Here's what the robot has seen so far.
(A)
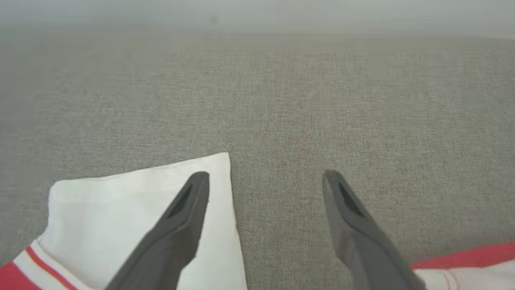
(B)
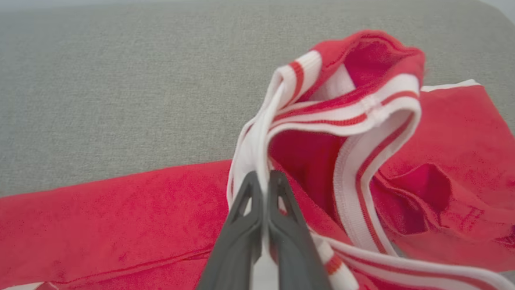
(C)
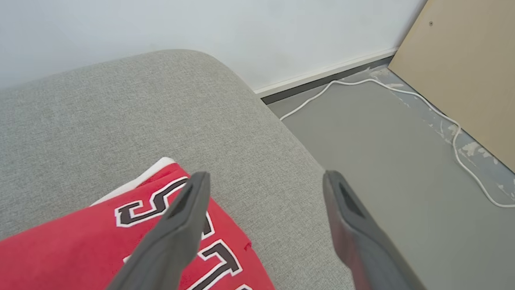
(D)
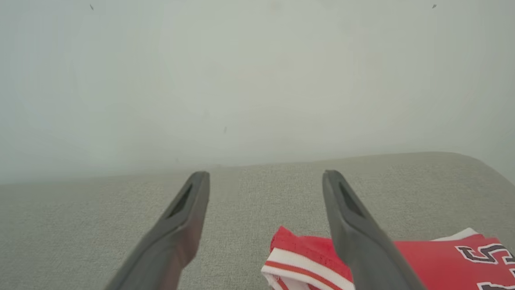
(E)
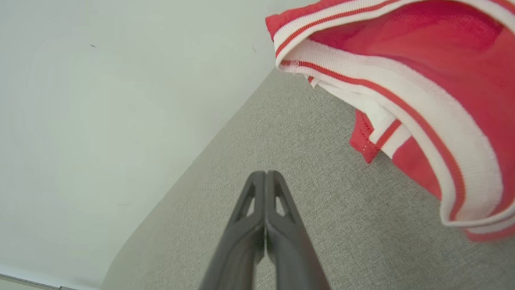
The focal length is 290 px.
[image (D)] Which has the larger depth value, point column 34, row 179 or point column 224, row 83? Point column 34, row 179, it's more distant.
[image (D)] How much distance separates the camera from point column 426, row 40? 48.0 centimeters, roughly.
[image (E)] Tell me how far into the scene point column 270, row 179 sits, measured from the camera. 9.5 centimeters, roughly.
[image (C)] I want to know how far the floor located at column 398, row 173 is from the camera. Somewhere near 68.9 centimeters.
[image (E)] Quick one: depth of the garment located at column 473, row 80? That's 9.8 centimeters.
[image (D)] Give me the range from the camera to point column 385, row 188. The camera is 37.7 centimeters from point column 385, row 188.
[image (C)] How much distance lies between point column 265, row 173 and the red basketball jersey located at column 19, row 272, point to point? Roughly 19.8 centimeters in a straight line.
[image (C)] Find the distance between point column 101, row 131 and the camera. Close to 30.3 centimeters.
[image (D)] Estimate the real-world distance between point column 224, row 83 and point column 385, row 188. That's roughly 33.0 centimeters.
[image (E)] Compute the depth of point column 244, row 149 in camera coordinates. I'd say 34.1 centimeters.
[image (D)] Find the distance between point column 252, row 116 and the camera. Around 56.7 centimeters.
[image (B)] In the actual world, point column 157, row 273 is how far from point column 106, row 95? Around 18.8 centimeters.
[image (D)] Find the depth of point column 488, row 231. Close to 29.7 centimeters.
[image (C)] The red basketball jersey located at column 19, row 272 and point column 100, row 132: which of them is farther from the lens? Probably point column 100, row 132.
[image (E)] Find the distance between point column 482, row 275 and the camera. It's roughly 11.3 centimeters from the lens.
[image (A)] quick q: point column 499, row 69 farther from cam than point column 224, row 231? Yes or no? yes
